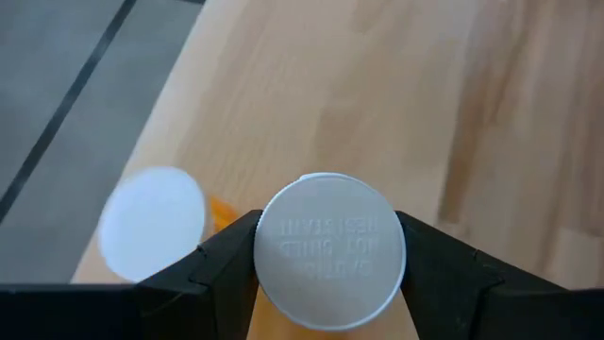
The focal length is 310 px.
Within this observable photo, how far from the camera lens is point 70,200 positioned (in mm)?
1362

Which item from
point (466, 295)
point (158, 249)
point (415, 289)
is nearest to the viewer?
point (466, 295)

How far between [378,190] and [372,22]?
4.77 inches

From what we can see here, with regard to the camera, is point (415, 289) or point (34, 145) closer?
point (415, 289)

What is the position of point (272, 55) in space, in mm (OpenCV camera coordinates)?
(-22, -83, 216)

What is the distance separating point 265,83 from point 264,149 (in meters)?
0.049

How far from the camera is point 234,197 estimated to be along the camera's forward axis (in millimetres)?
188

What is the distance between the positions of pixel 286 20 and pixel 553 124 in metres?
0.305

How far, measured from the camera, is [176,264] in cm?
6.5

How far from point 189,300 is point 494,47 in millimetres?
431

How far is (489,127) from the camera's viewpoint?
0.333 meters

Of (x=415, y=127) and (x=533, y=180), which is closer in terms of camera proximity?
(x=415, y=127)

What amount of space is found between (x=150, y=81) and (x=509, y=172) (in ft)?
5.279

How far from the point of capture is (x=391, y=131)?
0.188 m

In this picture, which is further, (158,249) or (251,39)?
(251,39)

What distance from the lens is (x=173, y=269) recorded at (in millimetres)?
63

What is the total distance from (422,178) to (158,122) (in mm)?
177

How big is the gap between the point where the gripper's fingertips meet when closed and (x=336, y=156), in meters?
0.083

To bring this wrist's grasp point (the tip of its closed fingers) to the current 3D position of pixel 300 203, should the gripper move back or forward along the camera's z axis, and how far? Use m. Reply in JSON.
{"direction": "back", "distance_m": 0.018}

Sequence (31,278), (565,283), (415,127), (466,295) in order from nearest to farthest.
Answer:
(466,295)
(415,127)
(565,283)
(31,278)

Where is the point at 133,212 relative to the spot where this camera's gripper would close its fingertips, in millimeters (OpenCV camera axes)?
(-75, -4, 6)

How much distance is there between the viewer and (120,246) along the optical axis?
113 mm

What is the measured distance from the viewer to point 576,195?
0.990ft

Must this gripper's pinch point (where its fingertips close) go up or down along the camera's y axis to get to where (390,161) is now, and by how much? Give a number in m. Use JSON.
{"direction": "up", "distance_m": 0.026}

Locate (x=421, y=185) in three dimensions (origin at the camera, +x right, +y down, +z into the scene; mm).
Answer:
(68, 8, 176)

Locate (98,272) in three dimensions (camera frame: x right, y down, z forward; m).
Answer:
(-0.125, 0.061, 0.185)

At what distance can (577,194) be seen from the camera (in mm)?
302
